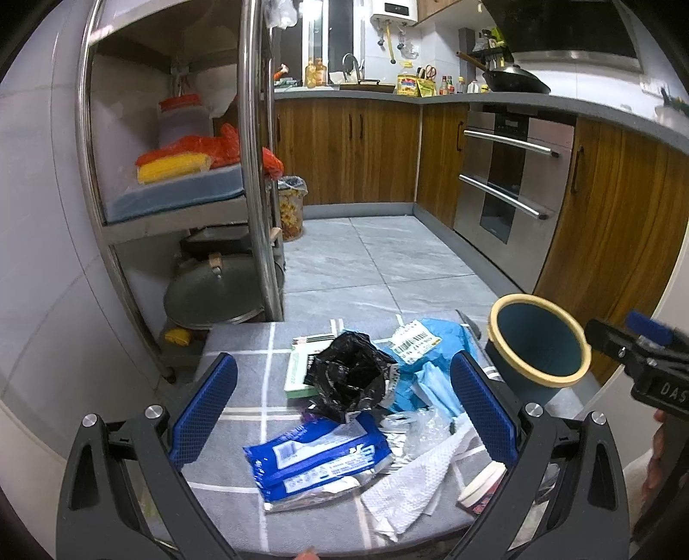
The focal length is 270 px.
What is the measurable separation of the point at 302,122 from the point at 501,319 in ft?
4.459

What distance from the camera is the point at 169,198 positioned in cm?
36.9

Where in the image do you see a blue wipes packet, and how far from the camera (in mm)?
[319,457], 254 mm

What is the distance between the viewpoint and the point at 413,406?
0.340 metres

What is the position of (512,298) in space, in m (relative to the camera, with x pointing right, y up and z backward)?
(0.388, -0.037, -0.513)

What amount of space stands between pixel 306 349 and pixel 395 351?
138mm

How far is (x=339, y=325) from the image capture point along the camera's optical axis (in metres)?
0.503

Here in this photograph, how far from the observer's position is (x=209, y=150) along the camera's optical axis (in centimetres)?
46.0

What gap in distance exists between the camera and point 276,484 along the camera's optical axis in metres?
0.234

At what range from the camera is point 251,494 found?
0.234m

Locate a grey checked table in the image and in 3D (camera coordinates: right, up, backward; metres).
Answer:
(241,345), at (-0.183, -0.115, -0.453)

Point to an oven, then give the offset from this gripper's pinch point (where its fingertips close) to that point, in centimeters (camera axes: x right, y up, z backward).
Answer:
(504, 177), offset (61.8, 43.4, -68.1)

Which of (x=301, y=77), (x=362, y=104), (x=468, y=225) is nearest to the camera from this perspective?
(x=468, y=225)

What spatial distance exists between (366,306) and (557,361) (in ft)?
2.106

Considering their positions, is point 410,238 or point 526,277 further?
point 410,238

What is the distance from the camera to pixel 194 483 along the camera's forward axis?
0.754ft

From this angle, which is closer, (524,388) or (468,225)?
(524,388)

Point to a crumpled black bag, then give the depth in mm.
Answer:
(349,375), 307 mm

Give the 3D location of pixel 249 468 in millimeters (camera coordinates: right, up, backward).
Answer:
(-118, -240, -265)

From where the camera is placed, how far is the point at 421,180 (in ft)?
4.948

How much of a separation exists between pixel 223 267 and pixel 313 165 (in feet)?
3.240

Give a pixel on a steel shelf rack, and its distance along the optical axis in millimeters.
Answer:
[254, 172], 384 millimeters
